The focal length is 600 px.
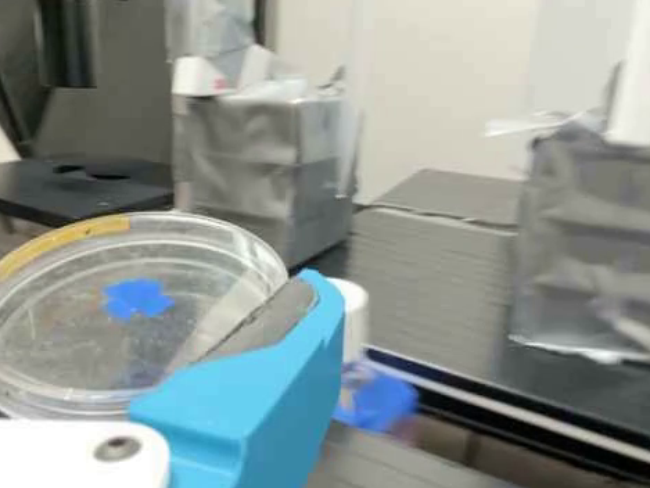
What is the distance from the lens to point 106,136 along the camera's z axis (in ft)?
4.032

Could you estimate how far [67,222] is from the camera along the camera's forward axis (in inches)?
17.26

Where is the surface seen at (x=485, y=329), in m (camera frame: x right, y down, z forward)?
(0.091, 0.048, 0.346)

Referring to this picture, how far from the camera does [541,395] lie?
28.2cm

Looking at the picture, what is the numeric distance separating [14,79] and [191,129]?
0.820 meters

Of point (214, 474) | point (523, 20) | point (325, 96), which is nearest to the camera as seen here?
point (214, 474)

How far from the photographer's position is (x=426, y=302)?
375mm

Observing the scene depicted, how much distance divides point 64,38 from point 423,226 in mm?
338

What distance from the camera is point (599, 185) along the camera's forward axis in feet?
0.977

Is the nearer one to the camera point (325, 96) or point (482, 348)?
point (482, 348)

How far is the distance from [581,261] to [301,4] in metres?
1.032

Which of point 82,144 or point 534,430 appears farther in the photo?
point 82,144

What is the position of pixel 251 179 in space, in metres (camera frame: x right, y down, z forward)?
(-0.050, -0.044, 0.406)

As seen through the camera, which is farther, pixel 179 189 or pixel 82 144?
pixel 82 144

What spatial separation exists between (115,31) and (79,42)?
774mm

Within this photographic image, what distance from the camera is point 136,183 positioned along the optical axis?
20.58 inches

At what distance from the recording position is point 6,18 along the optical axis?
1.016 meters

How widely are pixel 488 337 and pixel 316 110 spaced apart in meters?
0.177

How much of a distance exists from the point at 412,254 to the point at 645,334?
18.3 centimetres

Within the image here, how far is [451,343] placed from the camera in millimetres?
327

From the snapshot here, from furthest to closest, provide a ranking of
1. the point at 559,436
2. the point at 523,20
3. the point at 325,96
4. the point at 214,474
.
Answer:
the point at 523,20, the point at 325,96, the point at 559,436, the point at 214,474

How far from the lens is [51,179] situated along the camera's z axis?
523 mm

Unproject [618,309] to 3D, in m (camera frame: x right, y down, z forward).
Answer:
(0.149, 0.033, 0.312)
